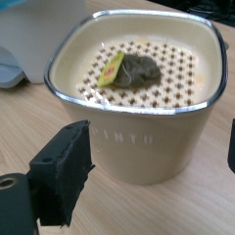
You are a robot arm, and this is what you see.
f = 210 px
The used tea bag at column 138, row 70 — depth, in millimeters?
183 millimeters.

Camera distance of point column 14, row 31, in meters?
Approximately 0.291 meters.

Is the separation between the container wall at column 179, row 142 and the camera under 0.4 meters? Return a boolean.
True

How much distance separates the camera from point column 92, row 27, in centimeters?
22.3 centimeters, roughly.

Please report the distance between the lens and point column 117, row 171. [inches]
I'd estimate 8.9 inches.

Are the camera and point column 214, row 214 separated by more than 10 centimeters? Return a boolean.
True

